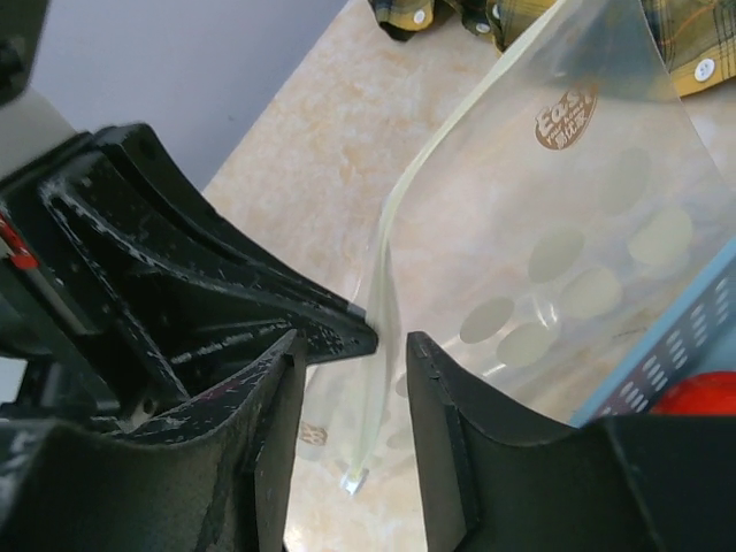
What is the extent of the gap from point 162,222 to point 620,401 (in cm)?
20.3

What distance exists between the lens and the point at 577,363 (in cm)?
27.5

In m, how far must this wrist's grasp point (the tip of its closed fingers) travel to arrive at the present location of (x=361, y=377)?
0.05

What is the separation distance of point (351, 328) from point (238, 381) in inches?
3.02

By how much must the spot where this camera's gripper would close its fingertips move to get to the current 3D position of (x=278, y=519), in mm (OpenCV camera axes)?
(-16, 33, -50)

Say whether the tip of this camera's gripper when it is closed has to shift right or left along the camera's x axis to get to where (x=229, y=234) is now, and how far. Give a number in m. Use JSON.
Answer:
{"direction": "left", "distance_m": 0.049}

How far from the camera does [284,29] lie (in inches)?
23.55

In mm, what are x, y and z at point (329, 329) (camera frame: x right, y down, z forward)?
(-15, 19, 171)

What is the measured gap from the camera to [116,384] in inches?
6.37

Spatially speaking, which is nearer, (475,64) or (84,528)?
(84,528)

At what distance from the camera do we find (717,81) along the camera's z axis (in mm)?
263

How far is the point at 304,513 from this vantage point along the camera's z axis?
348mm

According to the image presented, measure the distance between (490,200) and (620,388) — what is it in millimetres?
191

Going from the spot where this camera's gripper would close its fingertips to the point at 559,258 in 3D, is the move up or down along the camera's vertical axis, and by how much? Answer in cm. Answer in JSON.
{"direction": "up", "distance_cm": 3.5}

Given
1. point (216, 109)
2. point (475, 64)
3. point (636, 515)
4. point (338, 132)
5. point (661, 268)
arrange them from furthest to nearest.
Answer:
point (216, 109)
point (338, 132)
point (475, 64)
point (661, 268)
point (636, 515)

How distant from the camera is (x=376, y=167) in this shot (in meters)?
0.43

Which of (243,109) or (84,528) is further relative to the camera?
(243,109)

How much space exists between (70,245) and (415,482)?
0.846 ft

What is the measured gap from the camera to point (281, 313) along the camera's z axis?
0.17 meters

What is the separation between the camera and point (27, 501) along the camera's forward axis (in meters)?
0.03

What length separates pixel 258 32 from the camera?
0.58 m

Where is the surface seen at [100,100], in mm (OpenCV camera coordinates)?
(-325, -218, 542)

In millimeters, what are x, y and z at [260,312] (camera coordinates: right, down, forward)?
(-40, 12, 167)

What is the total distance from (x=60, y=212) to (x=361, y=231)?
29.9cm

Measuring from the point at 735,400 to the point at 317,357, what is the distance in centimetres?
17.2

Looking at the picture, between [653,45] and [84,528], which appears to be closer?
[84,528]

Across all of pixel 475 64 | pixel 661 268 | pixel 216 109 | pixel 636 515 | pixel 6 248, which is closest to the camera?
pixel 636 515
